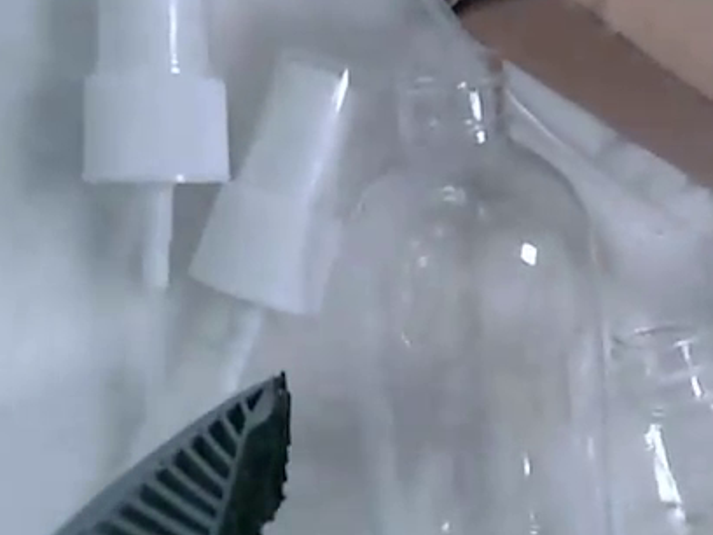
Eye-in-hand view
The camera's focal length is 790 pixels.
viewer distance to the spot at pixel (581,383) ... 6 inches
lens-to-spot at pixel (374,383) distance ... 5 inches
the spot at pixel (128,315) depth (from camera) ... 5 inches
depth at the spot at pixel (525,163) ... 6 inches
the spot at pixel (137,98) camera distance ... 5 inches
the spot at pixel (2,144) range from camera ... 5 inches
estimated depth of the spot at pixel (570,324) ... 6 inches
